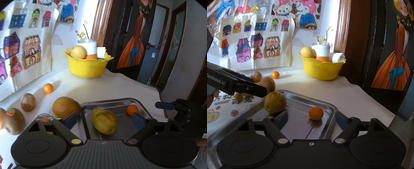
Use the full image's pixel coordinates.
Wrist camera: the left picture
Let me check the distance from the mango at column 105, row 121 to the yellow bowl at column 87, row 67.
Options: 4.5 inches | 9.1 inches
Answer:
9.1 inches
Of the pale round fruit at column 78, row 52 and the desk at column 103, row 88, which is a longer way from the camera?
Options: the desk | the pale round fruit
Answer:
the desk
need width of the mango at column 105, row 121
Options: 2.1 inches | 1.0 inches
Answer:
2.1 inches
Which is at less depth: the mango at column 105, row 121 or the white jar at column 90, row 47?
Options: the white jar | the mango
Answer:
the mango
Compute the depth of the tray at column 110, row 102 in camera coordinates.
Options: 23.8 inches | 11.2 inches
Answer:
11.2 inches
